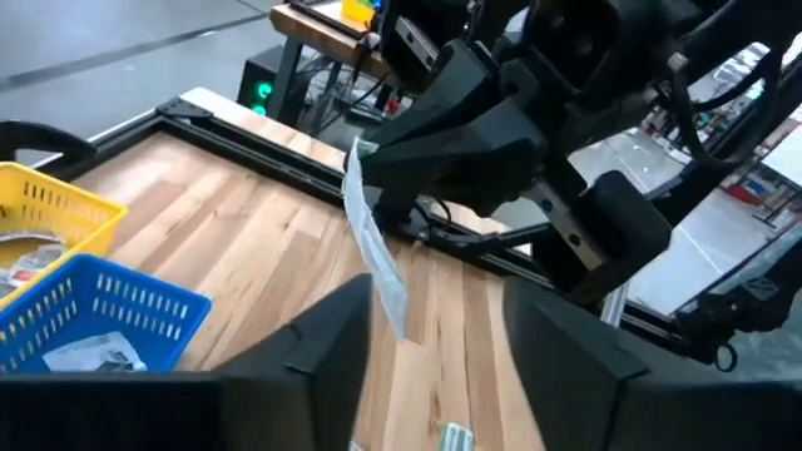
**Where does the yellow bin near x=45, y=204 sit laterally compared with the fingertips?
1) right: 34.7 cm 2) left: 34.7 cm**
2)

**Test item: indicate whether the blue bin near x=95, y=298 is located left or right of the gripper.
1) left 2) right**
1)

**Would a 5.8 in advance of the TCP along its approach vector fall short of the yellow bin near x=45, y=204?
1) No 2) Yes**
2)

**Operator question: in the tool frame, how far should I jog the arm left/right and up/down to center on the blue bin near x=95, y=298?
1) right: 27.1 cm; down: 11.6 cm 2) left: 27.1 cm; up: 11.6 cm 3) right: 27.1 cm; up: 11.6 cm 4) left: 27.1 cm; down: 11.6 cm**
4)

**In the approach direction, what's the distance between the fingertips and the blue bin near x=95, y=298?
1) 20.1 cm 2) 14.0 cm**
1)

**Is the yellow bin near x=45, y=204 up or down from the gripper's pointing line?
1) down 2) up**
1)

